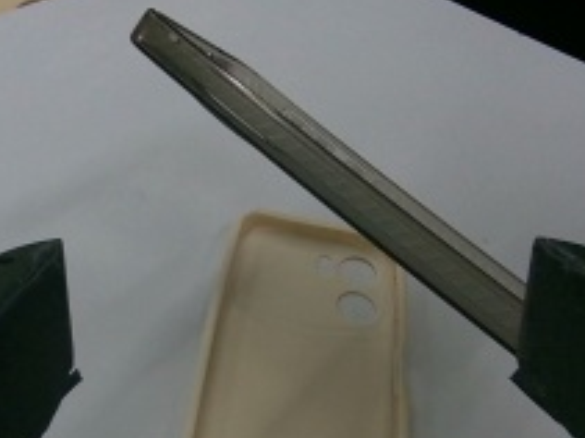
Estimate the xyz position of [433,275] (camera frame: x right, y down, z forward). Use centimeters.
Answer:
(3.4, 1.4, 15.1)

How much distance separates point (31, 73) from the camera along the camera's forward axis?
34.7cm

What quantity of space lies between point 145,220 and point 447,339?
0.492ft

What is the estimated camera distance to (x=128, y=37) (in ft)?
1.28

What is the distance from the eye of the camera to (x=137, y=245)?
274mm

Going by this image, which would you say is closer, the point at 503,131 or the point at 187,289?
the point at 187,289

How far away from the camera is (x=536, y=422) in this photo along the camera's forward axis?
25.2 cm

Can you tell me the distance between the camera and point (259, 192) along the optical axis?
1.027ft

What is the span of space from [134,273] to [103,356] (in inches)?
1.69

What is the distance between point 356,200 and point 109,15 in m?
0.32

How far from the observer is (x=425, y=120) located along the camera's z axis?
1.255 feet

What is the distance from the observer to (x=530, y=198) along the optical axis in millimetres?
350

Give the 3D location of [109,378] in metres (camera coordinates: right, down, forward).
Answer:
(-0.071, 0.062, 0.227)

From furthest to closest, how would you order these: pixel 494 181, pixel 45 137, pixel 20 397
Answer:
1. pixel 494 181
2. pixel 45 137
3. pixel 20 397

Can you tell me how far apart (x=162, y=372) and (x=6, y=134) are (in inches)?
6.43

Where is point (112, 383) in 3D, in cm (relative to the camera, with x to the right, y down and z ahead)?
(-7.0, 6.4, 22.6)

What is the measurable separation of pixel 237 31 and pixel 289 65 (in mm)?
49

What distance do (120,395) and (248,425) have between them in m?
0.05

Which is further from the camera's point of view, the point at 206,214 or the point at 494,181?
the point at 494,181

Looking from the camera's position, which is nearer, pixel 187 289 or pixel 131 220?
pixel 187 289

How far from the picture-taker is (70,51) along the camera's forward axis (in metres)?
0.37

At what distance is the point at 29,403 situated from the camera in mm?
81

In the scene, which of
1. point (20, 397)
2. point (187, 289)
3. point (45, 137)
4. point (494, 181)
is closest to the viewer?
point (20, 397)
